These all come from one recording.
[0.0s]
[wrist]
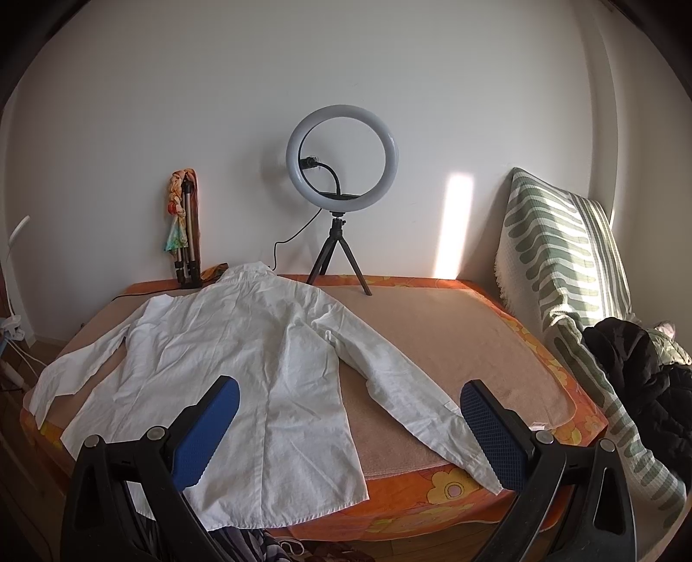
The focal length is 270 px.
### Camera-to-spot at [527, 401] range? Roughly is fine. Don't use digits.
Thirty-five centimetres

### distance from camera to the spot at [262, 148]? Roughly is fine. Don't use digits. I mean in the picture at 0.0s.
Sixty centimetres

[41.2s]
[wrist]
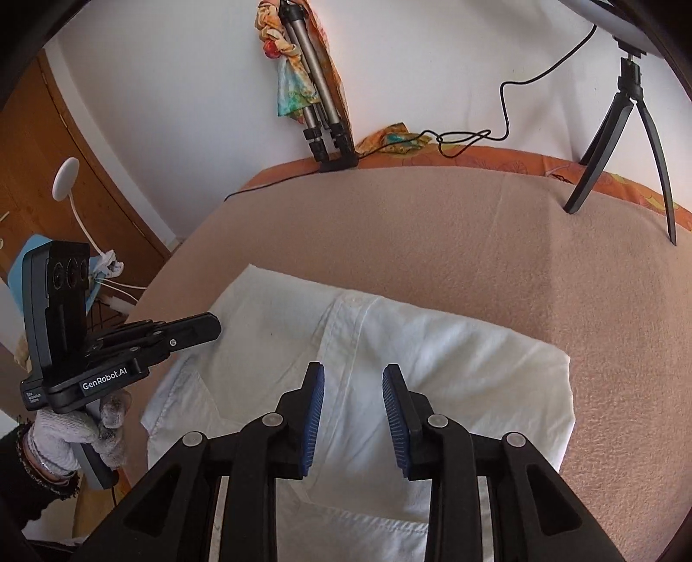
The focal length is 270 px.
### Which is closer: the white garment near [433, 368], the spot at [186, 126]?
The white garment near [433, 368]

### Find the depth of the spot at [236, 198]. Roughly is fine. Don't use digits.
Fifty centimetres

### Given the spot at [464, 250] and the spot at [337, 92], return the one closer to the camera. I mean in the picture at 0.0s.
The spot at [337, 92]

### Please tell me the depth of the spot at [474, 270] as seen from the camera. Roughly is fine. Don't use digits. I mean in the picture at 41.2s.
Nineteen centimetres

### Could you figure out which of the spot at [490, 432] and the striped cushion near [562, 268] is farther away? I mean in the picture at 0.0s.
The striped cushion near [562, 268]

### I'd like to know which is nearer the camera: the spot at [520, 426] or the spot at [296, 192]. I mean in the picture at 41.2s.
The spot at [520, 426]

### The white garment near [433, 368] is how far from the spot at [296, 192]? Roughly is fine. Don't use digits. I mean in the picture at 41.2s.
Thirty-five centimetres

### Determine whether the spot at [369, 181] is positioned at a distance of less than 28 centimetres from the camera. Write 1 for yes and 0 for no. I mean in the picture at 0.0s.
0

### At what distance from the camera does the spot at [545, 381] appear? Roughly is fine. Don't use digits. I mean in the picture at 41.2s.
Ten centimetres

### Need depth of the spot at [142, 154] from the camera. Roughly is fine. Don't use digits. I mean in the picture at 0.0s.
Fifty-three centimetres

